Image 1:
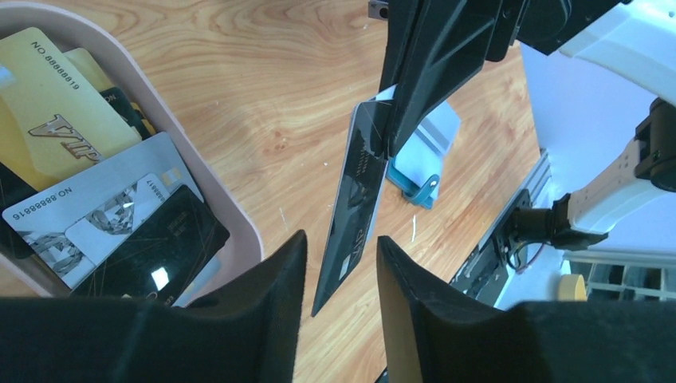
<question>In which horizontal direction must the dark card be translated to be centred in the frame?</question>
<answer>Right</answer>
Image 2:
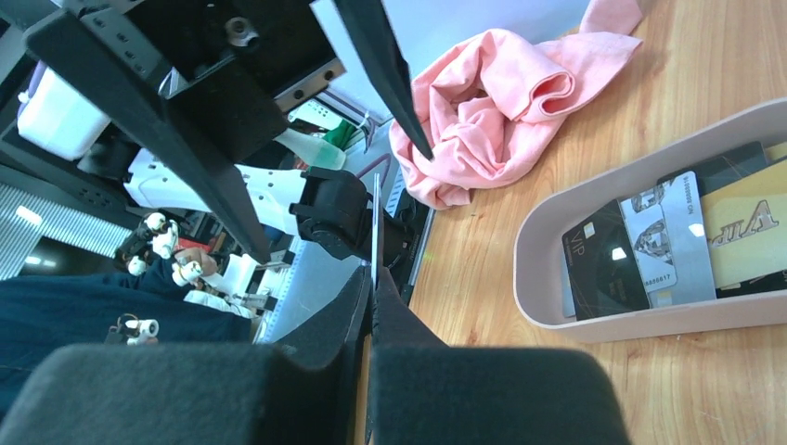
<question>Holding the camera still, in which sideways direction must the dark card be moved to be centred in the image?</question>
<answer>Left</answer>
